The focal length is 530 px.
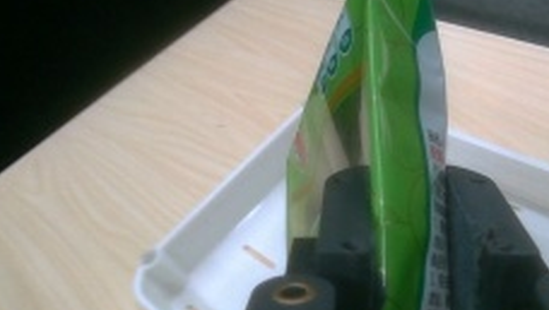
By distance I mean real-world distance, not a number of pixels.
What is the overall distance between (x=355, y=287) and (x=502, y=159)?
26.6 cm

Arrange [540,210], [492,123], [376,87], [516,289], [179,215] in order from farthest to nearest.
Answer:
[179,215] > [492,123] > [540,210] > [376,87] > [516,289]

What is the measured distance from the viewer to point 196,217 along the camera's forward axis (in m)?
0.380

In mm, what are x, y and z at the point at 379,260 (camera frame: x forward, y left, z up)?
(82, -17, -17)

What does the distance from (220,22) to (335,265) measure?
611mm

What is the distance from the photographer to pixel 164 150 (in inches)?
20.37

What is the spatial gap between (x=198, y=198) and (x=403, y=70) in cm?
37.3

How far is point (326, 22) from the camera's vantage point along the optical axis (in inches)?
22.31

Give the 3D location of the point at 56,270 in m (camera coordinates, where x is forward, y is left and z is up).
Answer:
(0.458, 0.176, -0.096)

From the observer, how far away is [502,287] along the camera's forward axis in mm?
70

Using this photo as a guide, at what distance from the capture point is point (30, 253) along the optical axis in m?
0.488

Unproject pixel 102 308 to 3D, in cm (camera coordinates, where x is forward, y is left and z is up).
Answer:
(40.7, 12.5, -11.5)

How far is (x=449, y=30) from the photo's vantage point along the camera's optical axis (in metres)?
0.478

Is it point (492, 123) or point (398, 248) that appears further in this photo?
point (492, 123)

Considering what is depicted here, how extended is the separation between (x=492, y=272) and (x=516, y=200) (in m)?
0.280

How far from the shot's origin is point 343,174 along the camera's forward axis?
0.338 feet

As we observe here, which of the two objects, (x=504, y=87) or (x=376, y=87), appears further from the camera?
(x=504, y=87)

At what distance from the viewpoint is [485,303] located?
71mm

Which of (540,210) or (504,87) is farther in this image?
(504,87)

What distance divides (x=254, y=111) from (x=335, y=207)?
422 millimetres

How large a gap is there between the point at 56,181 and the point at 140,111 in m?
0.107

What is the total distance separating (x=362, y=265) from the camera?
7.5cm

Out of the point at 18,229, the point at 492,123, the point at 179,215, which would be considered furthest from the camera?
the point at 18,229
